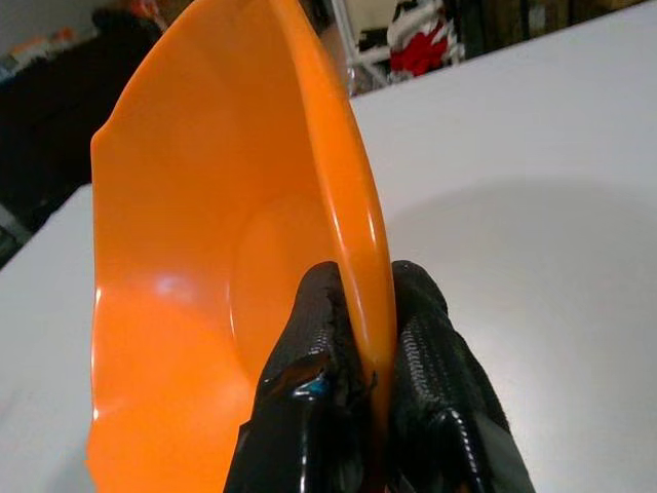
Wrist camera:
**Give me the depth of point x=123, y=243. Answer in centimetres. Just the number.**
20.1

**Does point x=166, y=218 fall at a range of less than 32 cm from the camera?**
Yes.

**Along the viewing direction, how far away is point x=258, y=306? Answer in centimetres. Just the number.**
18.6

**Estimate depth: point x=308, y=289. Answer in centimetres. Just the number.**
7.4

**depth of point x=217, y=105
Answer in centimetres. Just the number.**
15.8

